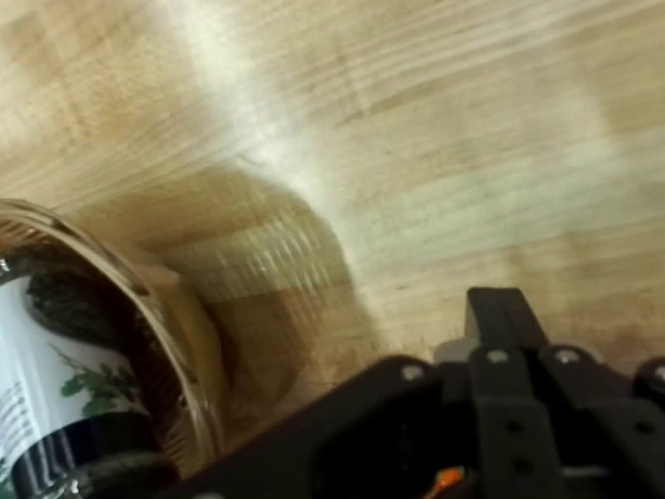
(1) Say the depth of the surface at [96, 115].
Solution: 0.259 m
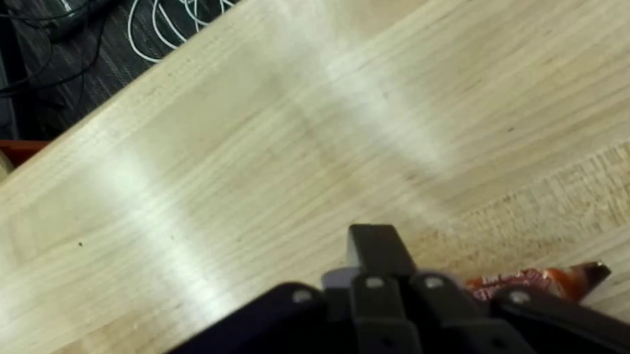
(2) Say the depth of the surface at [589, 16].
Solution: 0.185 m
